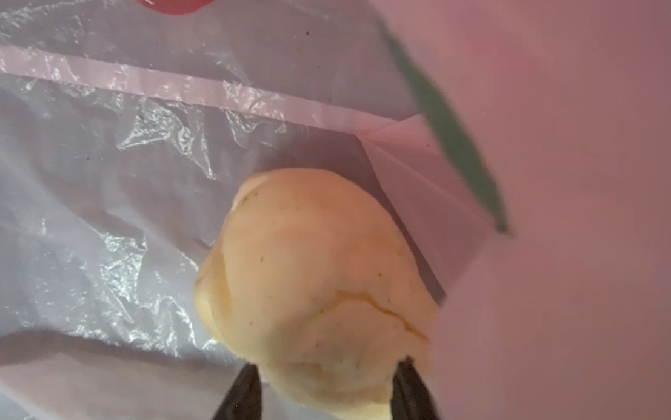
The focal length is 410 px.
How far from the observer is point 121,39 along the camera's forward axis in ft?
0.48

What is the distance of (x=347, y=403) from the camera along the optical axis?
11.8 centimetres

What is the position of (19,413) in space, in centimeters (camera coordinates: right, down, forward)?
(-11.2, 6.6, 15.1)

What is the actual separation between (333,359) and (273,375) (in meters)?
0.02

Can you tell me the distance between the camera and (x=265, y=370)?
0.380 ft

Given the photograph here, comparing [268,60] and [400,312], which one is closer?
[400,312]

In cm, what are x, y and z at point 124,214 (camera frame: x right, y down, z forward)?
(-8.0, 0.1, 15.2)

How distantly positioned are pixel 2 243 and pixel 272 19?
12.6 centimetres

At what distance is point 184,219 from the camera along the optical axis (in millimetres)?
157

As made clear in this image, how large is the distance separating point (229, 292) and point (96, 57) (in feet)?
0.33

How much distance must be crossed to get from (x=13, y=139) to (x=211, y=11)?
0.09 meters

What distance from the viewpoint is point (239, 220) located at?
121 millimetres

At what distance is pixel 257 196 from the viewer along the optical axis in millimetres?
123

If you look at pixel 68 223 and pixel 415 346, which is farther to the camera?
pixel 68 223

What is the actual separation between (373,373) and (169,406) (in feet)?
0.29

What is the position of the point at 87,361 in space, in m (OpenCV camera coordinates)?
(-0.091, 0.051, 0.154)

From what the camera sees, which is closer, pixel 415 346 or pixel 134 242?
pixel 415 346

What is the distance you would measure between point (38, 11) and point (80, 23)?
0.01 m

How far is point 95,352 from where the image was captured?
0.506 feet

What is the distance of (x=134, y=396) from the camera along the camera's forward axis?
0.519 feet

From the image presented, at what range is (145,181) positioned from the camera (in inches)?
6.02
